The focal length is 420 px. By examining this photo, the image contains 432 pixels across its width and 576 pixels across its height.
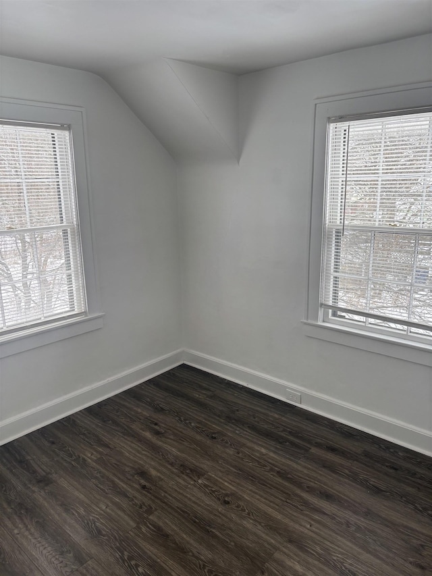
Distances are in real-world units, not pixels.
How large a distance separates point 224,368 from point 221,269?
88 cm

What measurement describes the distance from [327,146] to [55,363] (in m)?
2.43

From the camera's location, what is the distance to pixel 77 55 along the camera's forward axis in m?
2.56

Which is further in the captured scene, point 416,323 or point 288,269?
point 288,269

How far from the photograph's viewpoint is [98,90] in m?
3.05

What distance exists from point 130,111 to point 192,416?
2.38 meters

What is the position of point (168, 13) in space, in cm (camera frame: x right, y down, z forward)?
(-21, -123, 190)

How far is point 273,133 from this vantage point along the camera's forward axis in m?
3.01

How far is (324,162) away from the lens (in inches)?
110

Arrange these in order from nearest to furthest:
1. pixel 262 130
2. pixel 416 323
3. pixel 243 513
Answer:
pixel 243 513 → pixel 416 323 → pixel 262 130

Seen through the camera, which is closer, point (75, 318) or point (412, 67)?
point (412, 67)

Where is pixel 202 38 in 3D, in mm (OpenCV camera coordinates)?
(-73, -1322, 2240)

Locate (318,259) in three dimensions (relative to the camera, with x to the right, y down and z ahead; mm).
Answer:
(714, -198, 2953)

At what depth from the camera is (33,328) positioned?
9.68 feet

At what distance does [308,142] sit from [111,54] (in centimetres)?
135

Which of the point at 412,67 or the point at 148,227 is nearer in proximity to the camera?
the point at 412,67

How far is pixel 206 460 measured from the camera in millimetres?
2639

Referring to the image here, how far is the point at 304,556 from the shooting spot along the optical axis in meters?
1.96

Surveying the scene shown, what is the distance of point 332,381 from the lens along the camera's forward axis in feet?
9.96

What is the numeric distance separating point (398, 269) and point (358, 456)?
1.19m

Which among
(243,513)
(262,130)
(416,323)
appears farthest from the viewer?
(262,130)

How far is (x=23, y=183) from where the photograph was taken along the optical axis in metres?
2.76

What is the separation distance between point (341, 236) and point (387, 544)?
1.78 meters
